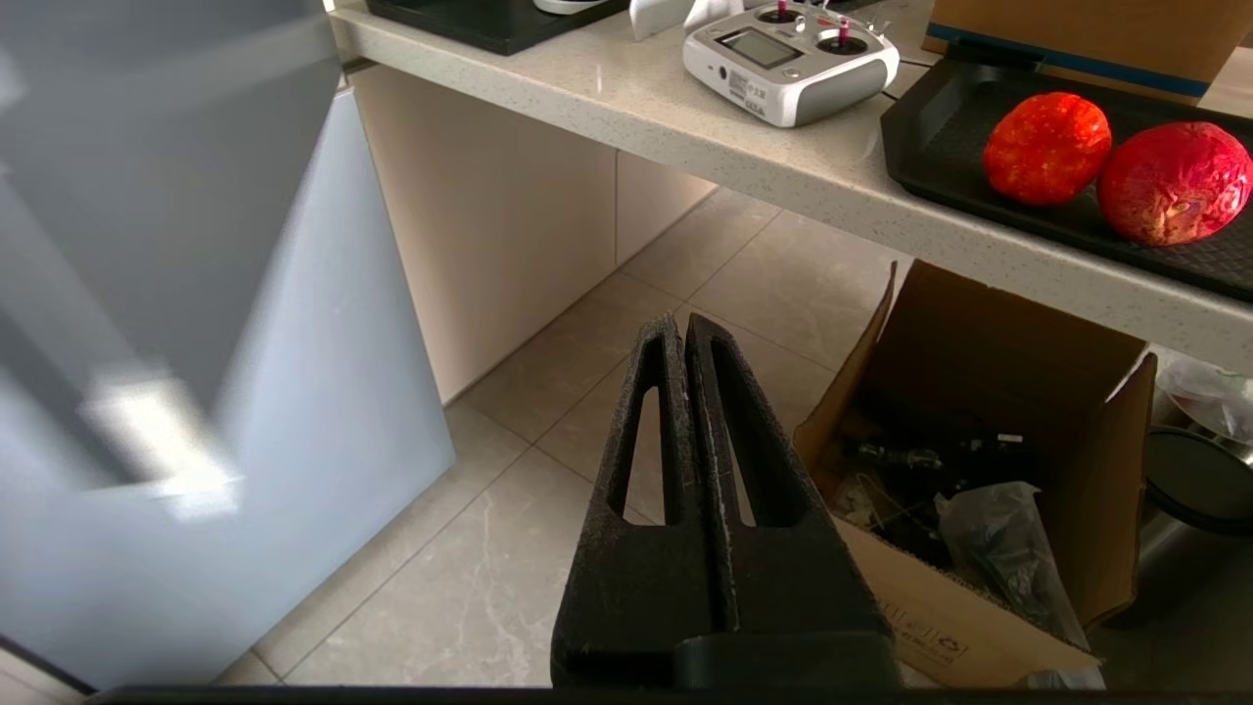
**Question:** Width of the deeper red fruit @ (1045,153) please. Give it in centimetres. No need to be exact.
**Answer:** About 8 centimetres.

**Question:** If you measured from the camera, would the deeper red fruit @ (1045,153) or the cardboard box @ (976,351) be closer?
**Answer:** The deeper red fruit.

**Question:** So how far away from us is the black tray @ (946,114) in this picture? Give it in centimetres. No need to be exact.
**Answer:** About 58 centimetres.

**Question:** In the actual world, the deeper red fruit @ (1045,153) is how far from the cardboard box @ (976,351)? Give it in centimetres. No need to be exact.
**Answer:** About 83 centimetres.

